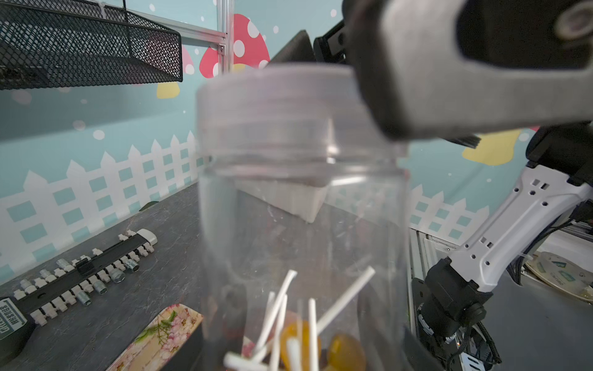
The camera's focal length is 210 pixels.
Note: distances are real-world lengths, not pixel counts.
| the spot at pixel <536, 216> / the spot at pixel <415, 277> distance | 307 millimetres |
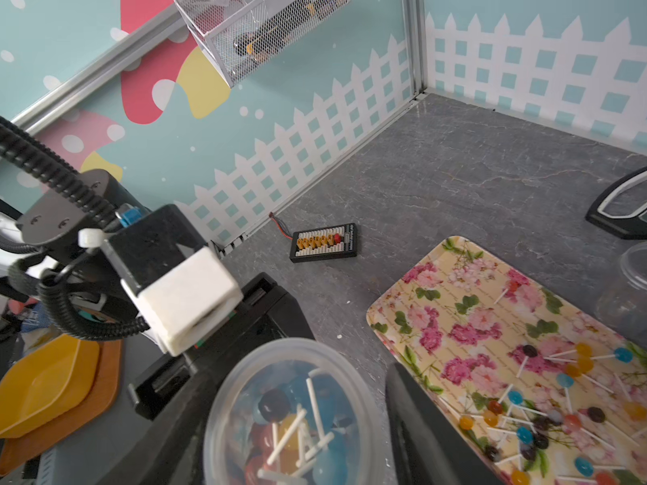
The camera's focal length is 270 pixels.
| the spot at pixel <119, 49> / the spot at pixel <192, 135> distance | 179 millimetres |
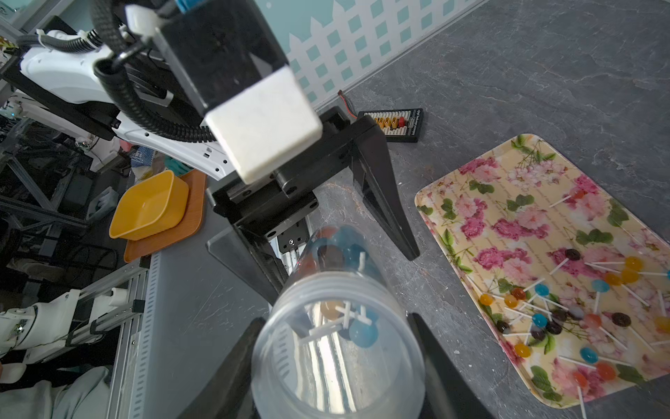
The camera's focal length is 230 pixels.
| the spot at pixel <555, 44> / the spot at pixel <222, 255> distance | 645 millimetres |
